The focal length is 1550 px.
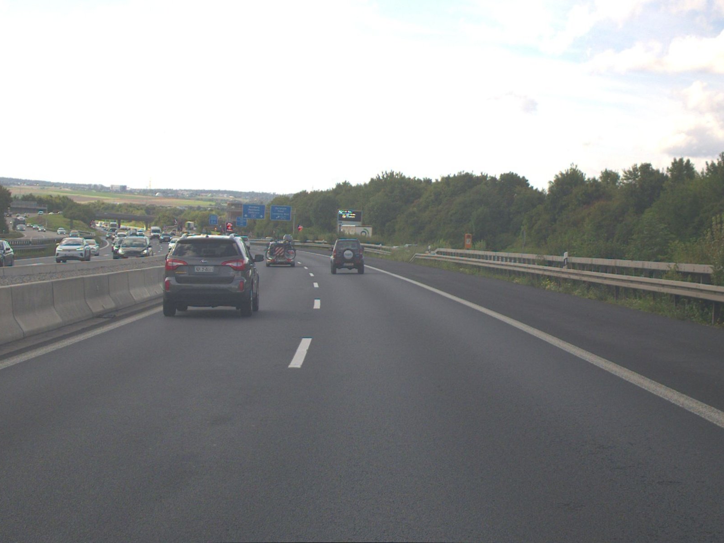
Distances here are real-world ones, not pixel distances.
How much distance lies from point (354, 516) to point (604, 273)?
3952cm

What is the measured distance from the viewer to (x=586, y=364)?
19360mm

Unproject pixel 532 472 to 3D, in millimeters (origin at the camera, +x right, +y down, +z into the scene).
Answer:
(1141, 1337, 10399)

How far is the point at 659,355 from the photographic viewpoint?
21357 mm

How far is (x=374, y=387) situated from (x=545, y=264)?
44080 mm

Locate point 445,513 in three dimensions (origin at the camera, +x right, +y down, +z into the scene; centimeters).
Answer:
(48, 137, 886)

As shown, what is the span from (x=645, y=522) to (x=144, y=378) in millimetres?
9761

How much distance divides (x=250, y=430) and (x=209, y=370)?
18.8 feet

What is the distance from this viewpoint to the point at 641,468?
10618 millimetres

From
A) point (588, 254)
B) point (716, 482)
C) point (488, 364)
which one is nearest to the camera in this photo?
point (716, 482)

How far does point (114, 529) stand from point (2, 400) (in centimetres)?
689

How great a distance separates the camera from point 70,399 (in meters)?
15.1

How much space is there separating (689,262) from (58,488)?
28468mm

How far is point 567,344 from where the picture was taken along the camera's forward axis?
23.6 m

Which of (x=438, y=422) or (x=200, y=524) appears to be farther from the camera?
(x=438, y=422)

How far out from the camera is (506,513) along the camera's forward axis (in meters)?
8.86

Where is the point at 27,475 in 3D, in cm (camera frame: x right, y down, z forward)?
(-219, 132, 1010)

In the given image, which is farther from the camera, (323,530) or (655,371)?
(655,371)

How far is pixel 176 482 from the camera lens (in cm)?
996

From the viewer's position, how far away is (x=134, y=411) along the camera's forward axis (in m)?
14.0

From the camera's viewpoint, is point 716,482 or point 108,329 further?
point 108,329

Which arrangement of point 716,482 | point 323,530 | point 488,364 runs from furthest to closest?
point 488,364, point 716,482, point 323,530

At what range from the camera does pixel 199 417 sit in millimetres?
13572
